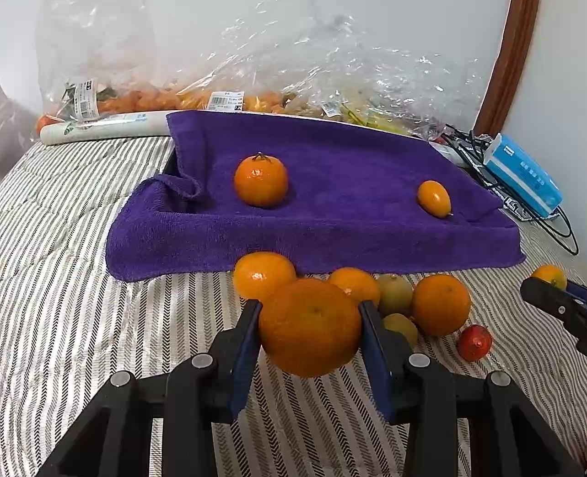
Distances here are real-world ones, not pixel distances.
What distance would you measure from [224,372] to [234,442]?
0.059m

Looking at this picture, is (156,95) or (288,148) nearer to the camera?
(288,148)

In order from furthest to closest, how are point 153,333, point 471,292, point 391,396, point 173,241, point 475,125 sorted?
point 475,125, point 471,292, point 173,241, point 153,333, point 391,396

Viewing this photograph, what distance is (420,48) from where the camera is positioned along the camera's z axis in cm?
44.6

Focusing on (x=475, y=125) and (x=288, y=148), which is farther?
(x=475, y=125)

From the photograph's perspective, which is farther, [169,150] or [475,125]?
[475,125]

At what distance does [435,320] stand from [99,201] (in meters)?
0.282

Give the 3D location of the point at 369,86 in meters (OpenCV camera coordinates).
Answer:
(0.121, -0.248, 0.398)

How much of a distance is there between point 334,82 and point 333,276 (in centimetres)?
34.9

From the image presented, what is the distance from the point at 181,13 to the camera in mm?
316

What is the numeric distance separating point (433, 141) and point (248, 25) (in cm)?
35.6

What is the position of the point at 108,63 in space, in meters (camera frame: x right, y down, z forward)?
(-0.264, -0.242, 0.272)

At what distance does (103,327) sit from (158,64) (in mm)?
415

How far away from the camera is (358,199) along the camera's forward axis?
0.267m

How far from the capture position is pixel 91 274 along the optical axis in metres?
0.156

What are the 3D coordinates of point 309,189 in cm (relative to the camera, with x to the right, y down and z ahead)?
(1.5, -4.6, 26.4)

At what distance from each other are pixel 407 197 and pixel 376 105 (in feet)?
0.604

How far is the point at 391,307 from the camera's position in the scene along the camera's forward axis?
0.161 metres

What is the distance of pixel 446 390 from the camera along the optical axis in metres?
0.060

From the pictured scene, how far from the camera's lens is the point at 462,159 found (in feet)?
1.328

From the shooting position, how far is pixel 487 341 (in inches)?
5.66

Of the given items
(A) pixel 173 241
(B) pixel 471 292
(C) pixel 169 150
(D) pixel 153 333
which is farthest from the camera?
(C) pixel 169 150

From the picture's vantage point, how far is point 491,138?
556 mm
